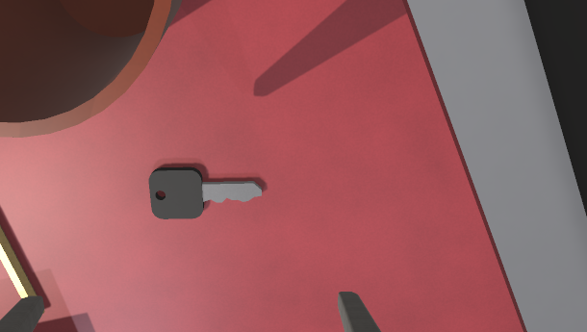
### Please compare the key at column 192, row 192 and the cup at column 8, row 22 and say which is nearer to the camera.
Weighing the key at column 192, row 192 against the cup at column 8, row 22 for camera distance, the nearer is the cup.

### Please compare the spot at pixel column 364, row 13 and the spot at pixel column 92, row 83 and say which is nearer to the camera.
Weighing the spot at pixel column 364, row 13 against the spot at pixel column 92, row 83 for camera distance, the nearer is the spot at pixel column 92, row 83.

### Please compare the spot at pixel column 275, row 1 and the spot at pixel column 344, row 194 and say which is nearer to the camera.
Weighing the spot at pixel column 275, row 1 against the spot at pixel column 344, row 194 for camera distance, the nearer is the spot at pixel column 275, row 1.

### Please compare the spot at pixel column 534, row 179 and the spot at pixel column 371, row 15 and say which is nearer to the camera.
Weighing the spot at pixel column 534, row 179 against the spot at pixel column 371, row 15 for camera distance, the nearer is the spot at pixel column 371, row 15.

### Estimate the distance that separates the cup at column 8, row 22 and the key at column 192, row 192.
The vector from the cup at column 8, row 22 to the key at column 192, row 192 has a length of 0.085 m.

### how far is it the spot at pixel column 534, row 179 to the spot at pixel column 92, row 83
The spot at pixel column 534, row 179 and the spot at pixel column 92, row 83 sit about 0.913 m from each other.

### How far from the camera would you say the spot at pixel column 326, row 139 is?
The camera sees the spot at pixel column 326, row 139 at a depth of 0.183 m.

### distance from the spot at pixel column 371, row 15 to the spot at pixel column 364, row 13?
The distance of the spot at pixel column 371, row 15 from the spot at pixel column 364, row 13 is about 0.003 m.

